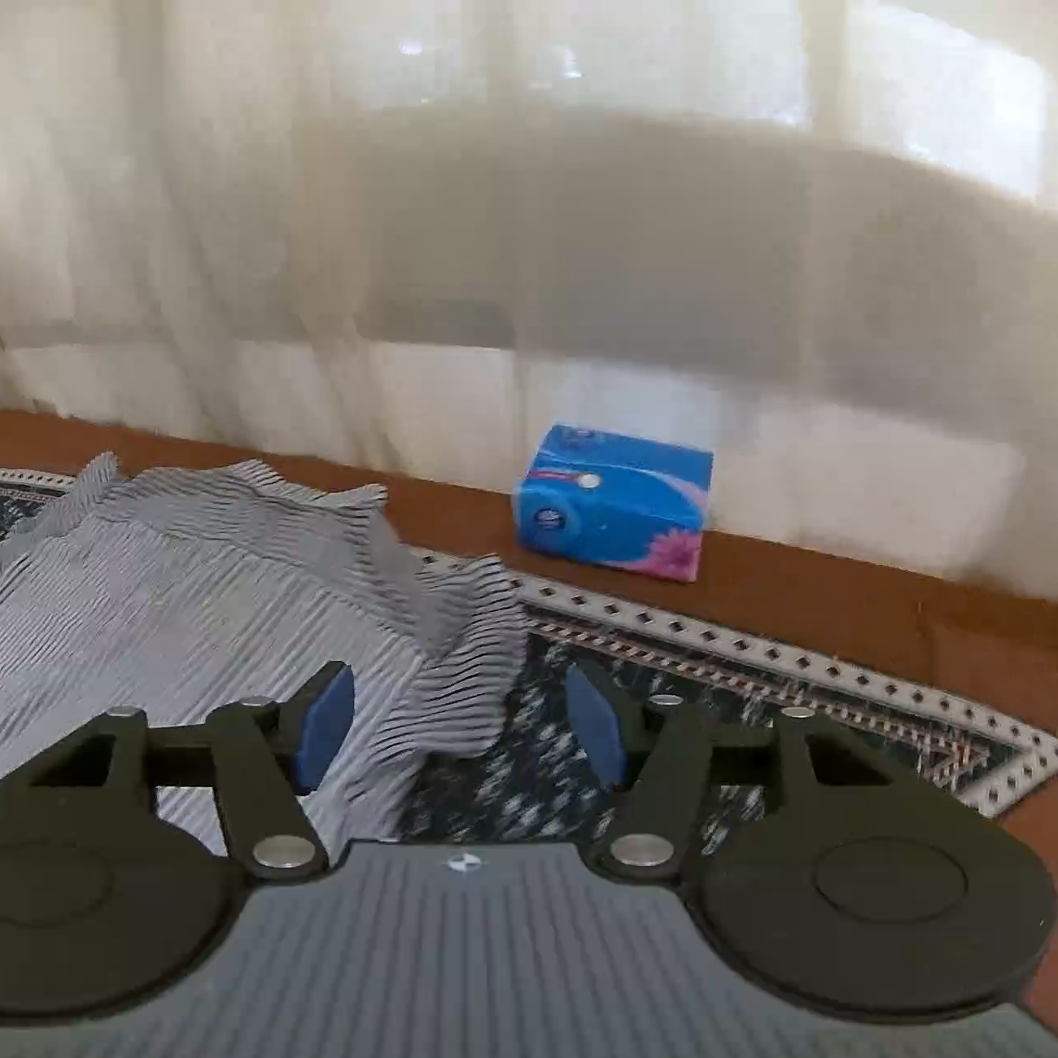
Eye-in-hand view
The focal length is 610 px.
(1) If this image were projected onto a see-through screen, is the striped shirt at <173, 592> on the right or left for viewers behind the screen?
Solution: right
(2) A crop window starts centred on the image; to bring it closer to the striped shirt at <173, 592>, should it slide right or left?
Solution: left
